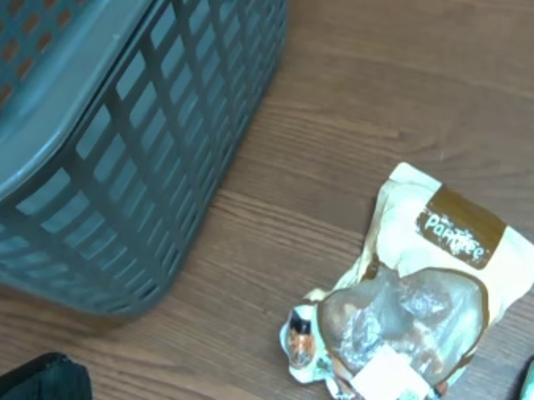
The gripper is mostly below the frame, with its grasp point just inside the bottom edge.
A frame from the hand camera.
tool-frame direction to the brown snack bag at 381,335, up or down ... down
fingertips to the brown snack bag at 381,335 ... 12.0 inches
